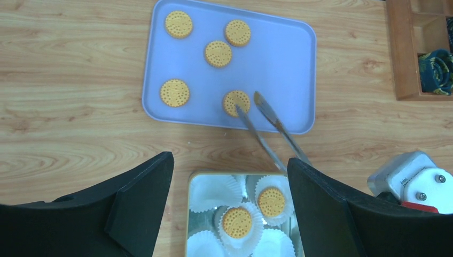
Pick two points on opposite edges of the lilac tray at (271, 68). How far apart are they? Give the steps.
True span ≈ 31.1 cm
Edges: (147, 57), (315, 74)
Span in the image = √((315 − 147)² + (74 − 57)²) = 169 px
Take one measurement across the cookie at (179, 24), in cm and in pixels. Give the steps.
True span ≈ 4.7 cm
Edges: (165, 24), (192, 24)
Span in the image = 192 − 165 = 27 px
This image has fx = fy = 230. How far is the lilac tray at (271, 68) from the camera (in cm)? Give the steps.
Depth = focal length × true span ÷ span in the image = 230 × 31.1 ÷ 169 = 42.3 cm
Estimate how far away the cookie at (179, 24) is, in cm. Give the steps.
Depth = focal length × true span ÷ span in the image = 230 × 4.7 ÷ 27 = 40.0 cm
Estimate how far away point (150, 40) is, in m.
0.392
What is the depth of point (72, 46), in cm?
37.2
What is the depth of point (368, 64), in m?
0.482
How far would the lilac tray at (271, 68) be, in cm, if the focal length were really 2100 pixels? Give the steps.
Depth = focal length × true span ÷ span in the image = 2100 × 31.1 ÷ 169 = 386.4 cm
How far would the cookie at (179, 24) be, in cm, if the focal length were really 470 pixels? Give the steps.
Depth = focal length × true span ÷ span in the image = 470 × 4.7 ÷ 27 = 81.8 cm
